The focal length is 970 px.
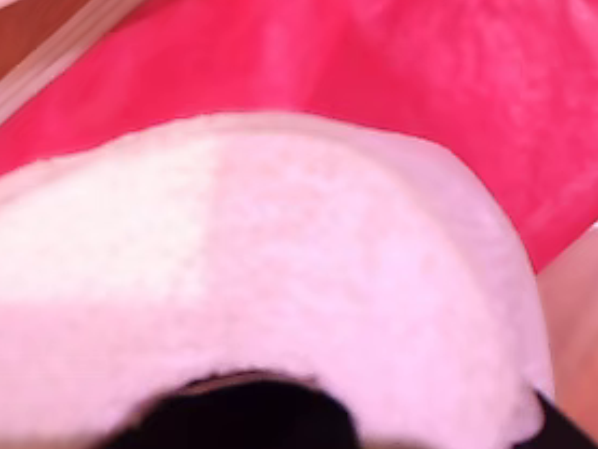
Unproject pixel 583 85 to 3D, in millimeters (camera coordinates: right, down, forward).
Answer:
(91, -44, 304)

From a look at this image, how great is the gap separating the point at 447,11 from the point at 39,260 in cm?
22.9

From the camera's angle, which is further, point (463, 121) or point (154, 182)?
point (463, 121)

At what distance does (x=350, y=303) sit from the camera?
104 mm

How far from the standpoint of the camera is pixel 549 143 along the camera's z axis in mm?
306

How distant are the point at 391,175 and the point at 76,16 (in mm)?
260

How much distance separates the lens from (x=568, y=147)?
30.4 cm

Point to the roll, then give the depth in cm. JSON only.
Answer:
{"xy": [126, 368], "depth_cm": 10.6}

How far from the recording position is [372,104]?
31.8 cm

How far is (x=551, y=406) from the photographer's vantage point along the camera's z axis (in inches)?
4.47

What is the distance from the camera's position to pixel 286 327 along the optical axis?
104 millimetres

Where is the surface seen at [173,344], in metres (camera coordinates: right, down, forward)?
(-0.013, 0.013, 0.106)

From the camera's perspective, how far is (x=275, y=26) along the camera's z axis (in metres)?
0.325

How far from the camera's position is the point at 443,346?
10.3cm

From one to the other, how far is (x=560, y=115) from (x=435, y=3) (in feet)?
0.180

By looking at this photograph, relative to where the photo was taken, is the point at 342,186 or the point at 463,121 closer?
the point at 342,186

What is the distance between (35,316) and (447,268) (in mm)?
45
